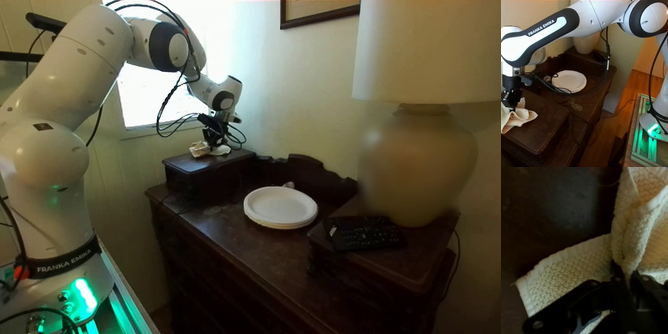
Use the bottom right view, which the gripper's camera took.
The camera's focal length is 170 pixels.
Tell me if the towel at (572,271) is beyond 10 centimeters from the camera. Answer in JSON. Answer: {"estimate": true}
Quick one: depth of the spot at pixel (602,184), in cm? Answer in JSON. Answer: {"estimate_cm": 14.3}
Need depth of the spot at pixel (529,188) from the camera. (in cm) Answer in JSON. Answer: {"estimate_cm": 12.1}
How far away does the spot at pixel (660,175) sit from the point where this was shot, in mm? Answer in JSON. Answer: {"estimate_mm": 140}
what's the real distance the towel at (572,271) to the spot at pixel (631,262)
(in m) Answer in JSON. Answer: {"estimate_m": 0.052}
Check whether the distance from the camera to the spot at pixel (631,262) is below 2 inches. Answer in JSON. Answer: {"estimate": false}
